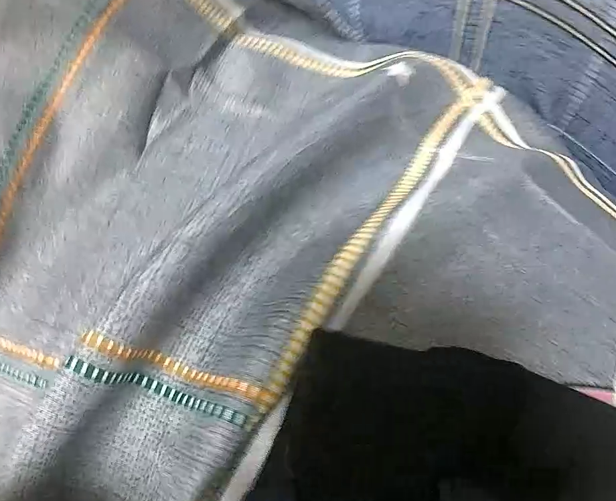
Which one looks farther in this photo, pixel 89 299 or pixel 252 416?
pixel 89 299

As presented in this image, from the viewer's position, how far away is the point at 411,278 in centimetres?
15.7

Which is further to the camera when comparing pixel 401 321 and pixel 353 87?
pixel 353 87

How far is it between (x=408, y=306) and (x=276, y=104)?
12.8cm

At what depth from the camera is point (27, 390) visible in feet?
0.44

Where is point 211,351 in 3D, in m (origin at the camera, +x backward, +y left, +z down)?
(-0.136, 0.034, 0.033)

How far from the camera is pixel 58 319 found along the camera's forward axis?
149 millimetres

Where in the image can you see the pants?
(522, 424)

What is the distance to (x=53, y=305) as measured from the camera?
0.15m

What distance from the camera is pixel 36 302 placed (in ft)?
0.50

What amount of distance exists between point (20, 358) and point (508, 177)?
0.25 m

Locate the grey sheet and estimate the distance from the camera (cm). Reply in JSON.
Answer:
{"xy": [86, 222], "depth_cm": 17.0}

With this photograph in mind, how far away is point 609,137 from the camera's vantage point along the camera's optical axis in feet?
0.67

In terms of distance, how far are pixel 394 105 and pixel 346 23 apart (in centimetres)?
11.4

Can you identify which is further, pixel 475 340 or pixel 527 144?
pixel 527 144

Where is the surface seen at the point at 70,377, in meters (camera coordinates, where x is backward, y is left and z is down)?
(-0.105, 0.073, 0.033)

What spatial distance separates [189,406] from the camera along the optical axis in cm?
12.4

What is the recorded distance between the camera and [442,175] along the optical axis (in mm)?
187

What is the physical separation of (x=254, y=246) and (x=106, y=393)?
0.240ft
